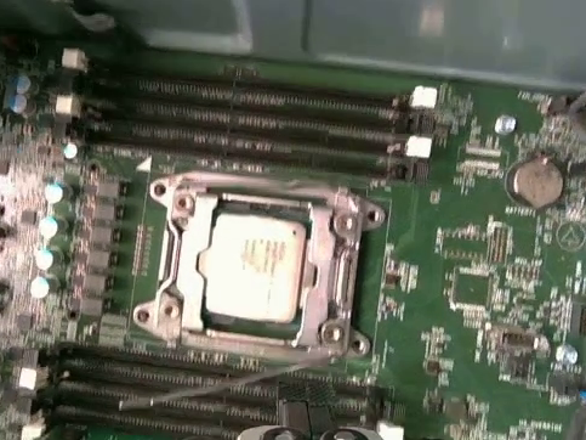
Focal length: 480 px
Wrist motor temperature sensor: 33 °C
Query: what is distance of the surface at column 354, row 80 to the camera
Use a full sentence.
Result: Looking through the camera, the surface at column 354, row 80 is about 21.0 cm away.
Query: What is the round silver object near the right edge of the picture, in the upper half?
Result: It is a coin cell battery.
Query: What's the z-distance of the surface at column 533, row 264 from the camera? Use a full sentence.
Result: From the look of it, the surface at column 533, row 264 is 21.1 cm from the camera.
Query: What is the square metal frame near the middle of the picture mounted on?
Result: It is mounted on a green circuit board.
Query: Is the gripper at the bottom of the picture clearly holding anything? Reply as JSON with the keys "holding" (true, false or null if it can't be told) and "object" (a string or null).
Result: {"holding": null, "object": null}
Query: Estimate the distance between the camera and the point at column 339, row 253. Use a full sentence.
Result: The point at column 339, row 253 lies at roughly 20.6 cm from the camera.
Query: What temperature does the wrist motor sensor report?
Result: 33 °C
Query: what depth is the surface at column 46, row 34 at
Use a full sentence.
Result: In camera coordinates, the surface at column 46, row 34 has a depth of 20.9 cm.
